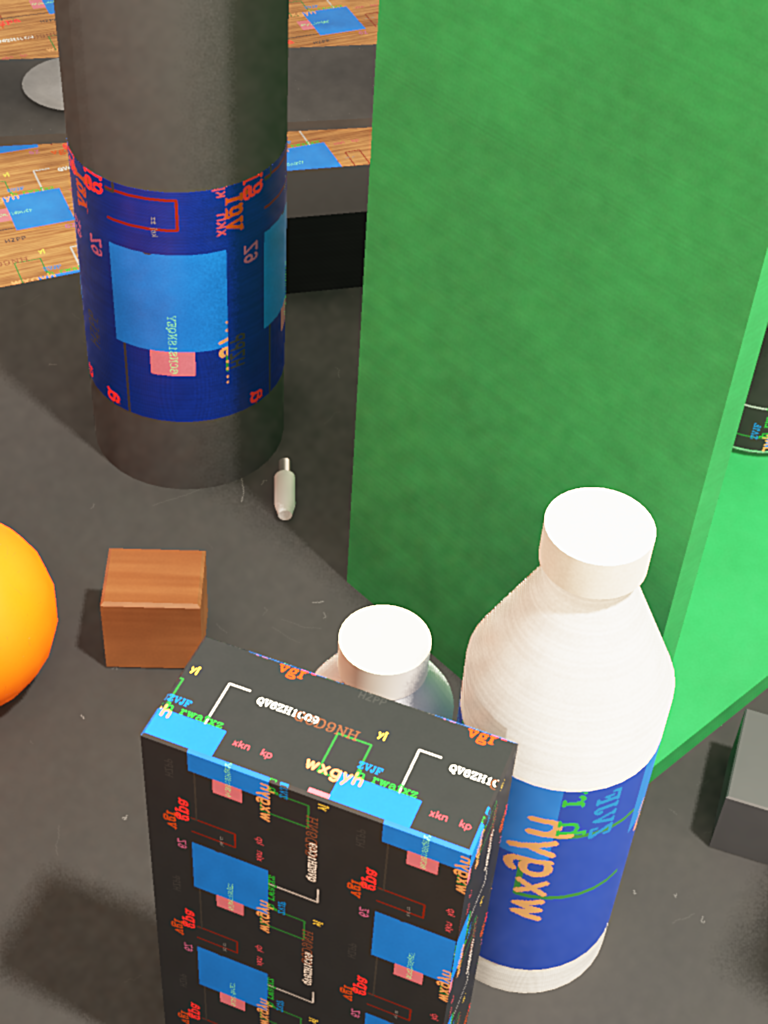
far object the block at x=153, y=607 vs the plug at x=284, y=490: plug
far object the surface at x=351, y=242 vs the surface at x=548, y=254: surface at x=351, y=242
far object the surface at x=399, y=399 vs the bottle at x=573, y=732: surface at x=399, y=399
